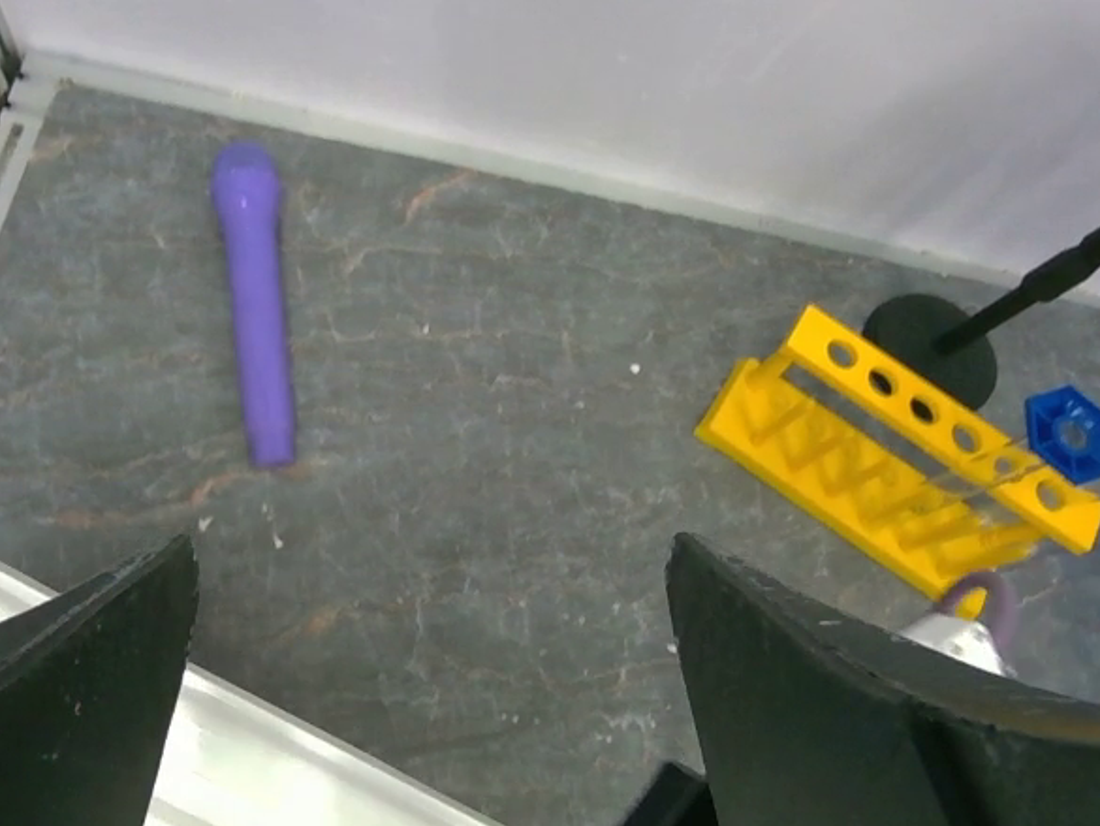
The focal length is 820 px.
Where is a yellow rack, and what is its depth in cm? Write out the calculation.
Location: (912, 522)
Opposite edges: (739, 361), (1028, 556)
Size in pixels = sqrt((1028 - 739)^2 + (556 - 361)^2) = 349 px
Actual size ≈ 23.1 cm
Distance from the camera = focal length * actual size / size in pixels = 820 * 23.1 / 349 = 54.3 cm
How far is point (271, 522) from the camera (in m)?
0.521
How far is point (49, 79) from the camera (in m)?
0.619
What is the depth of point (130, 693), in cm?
11.5
